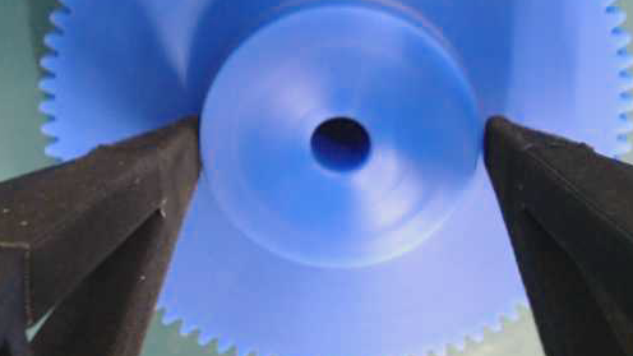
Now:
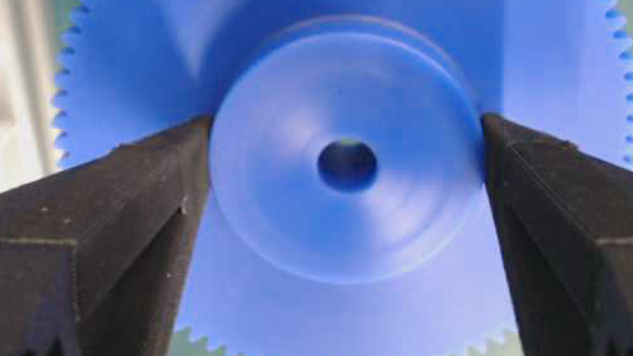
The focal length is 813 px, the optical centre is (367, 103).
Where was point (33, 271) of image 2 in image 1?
on the gripper
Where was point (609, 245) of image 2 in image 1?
on the gripper
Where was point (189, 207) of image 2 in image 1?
moved
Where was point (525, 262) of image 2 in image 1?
on the gripper
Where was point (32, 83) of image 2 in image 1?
out of view
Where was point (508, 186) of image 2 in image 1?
on the gripper
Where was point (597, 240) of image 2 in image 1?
on the gripper
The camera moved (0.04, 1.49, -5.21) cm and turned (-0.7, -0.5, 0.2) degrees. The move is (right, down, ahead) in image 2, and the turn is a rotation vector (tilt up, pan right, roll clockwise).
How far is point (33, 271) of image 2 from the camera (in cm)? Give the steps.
Match in image 1: it moves with the camera, so can't triangulate
Depth ≈ 9.2 cm
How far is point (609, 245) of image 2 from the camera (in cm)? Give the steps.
Match in image 1: it moves with the camera, so can't triangulate
Depth ≈ 10.1 cm
